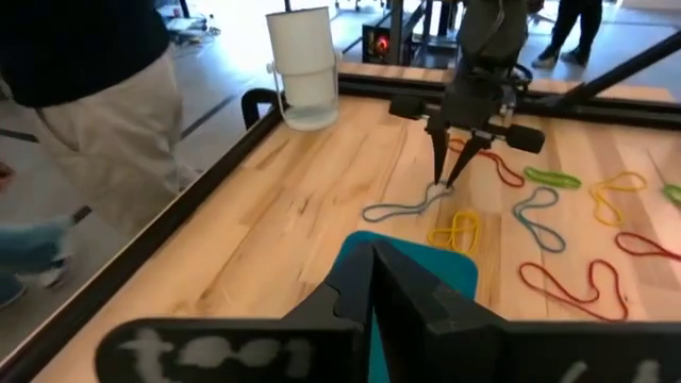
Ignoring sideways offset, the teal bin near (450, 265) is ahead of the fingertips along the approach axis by 0.192 metres.
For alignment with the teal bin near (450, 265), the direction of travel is right.
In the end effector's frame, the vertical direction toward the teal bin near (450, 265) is down.
